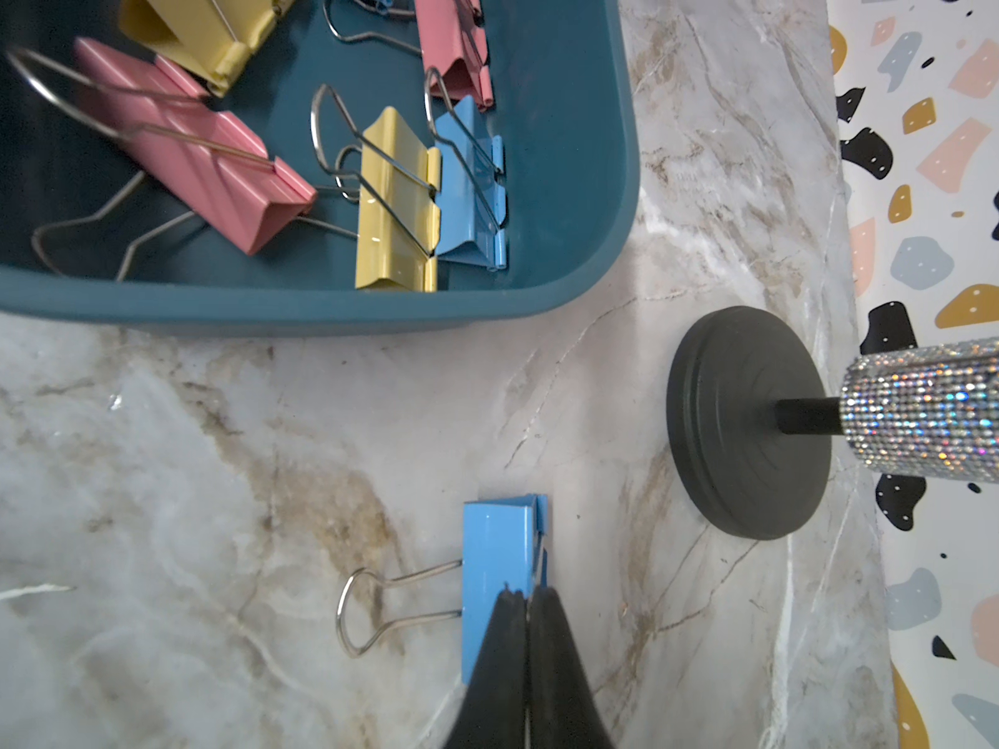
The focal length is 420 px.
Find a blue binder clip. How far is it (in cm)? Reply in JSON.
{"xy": [469, 198], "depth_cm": 14.7}
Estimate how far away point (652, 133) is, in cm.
22.8
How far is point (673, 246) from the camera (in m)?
0.223
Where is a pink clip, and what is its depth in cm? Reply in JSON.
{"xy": [248, 196], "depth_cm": 11.2}
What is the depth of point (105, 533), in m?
0.107
